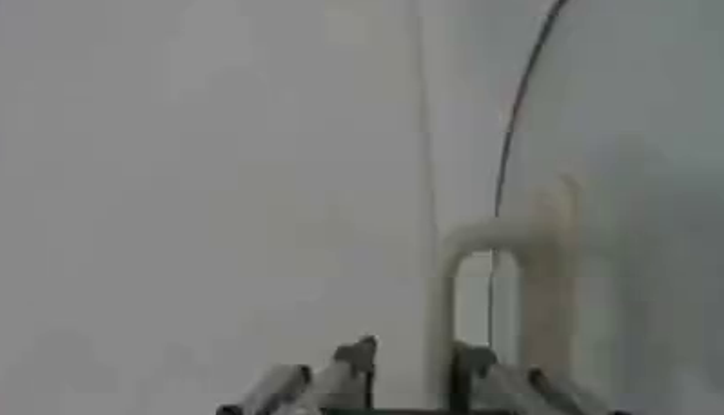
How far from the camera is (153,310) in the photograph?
57.6 centimetres

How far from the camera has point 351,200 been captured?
579 millimetres

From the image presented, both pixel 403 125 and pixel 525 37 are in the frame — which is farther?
pixel 403 125

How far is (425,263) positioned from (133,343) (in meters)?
0.292

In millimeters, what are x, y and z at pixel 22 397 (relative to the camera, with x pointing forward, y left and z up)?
(576, 322, -181)

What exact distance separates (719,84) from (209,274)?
48.2 centimetres

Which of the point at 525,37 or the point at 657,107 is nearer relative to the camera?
the point at 657,107

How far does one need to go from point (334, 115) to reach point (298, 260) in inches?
5.66

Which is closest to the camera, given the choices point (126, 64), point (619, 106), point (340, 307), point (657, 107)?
point (657, 107)

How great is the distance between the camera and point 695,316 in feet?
0.691

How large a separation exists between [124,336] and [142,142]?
186 millimetres

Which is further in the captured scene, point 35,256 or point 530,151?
point 35,256

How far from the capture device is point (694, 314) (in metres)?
0.212

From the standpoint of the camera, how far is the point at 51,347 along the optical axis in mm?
572

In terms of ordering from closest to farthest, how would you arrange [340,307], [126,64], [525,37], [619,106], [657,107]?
[657,107], [619,106], [525,37], [126,64], [340,307]

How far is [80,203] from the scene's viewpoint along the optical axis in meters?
0.554

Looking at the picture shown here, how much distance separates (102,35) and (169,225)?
7.06 inches

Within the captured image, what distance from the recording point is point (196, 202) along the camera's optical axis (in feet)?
1.853

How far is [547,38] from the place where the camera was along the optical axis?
0.297 m

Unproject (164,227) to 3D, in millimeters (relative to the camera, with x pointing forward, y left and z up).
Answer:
(565, 185, -18)

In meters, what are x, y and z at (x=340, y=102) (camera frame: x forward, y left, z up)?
(0.563, 0.020, 0.099)

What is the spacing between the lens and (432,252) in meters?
0.592

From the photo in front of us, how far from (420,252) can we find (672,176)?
1.272 ft
